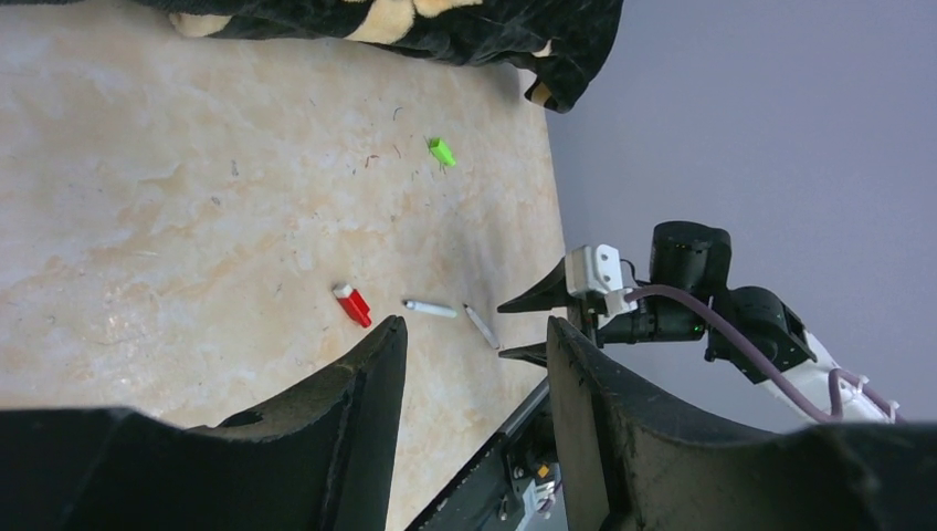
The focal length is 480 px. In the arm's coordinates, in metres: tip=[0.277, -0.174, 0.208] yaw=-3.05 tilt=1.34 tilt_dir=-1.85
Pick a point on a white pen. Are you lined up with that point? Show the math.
White pen: pixel (431, 309)
Going straight down, the gripper lands at: (161, 354)
Offset right in the image: about 0.236 m
Offset up in the image: about 0.061 m
Image right, in the arm's axes = (cos(yaw), sin(yaw)) = (cos(-3.05), sin(-3.05)) = (-0.996, -0.091)
Image up, in the arm's axes = (-sin(yaw), cos(yaw)) = (0.091, -0.996)
Move = offset right * image right + offset up * image up = 0.236 * (-0.996, -0.091) + 0.061 * (0.091, -0.996) = (-0.230, -0.082) m
Goal = tip + move = (0.277, -0.174) + (-0.230, -0.082) = (0.047, -0.256) m
Distance to move = sqrt((-0.230)^2 + (-0.082)^2) = 0.244 m
Lined up (within 0.02 m)? 0.244 >= 0.02, so no
